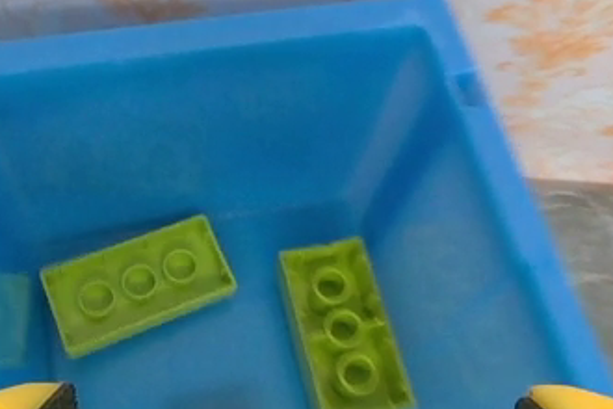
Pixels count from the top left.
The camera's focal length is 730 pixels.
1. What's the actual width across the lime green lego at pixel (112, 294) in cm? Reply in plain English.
Edge to edge, the lime green lego at pixel (112, 294) spans 3.3 cm.
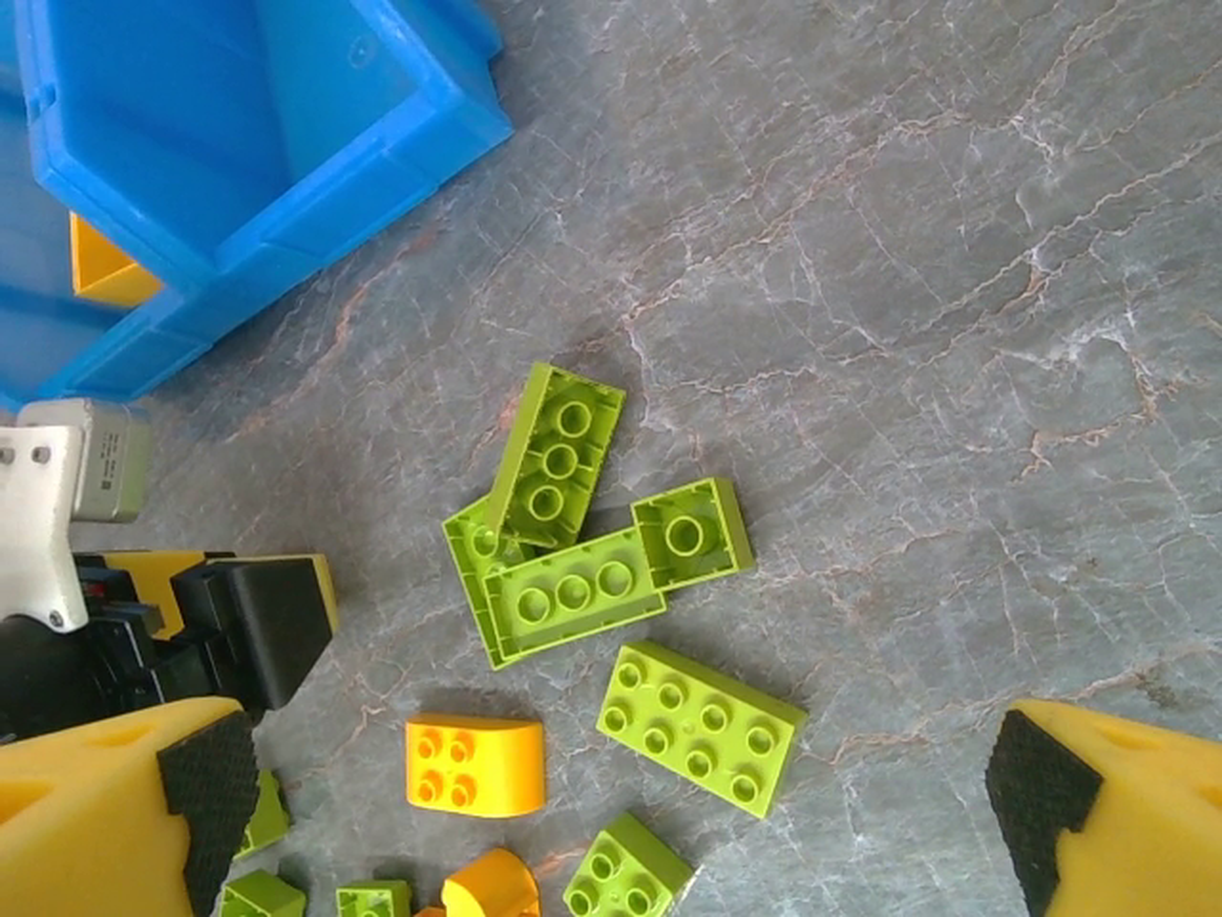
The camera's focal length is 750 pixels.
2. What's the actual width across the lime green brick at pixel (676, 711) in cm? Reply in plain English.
Edge to edge, the lime green brick at pixel (676, 711) spans 3.5 cm.
